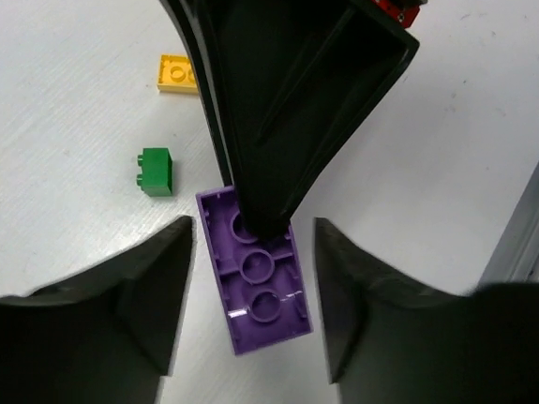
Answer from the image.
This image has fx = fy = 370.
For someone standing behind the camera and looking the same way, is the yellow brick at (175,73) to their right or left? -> Left
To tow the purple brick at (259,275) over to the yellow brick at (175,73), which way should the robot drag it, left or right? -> Left
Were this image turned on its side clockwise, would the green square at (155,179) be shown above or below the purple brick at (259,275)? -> Above
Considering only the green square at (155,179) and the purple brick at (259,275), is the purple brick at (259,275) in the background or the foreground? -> The foreground
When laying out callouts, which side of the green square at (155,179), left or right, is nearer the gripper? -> Right
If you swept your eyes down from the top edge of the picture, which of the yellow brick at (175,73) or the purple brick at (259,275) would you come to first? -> The yellow brick
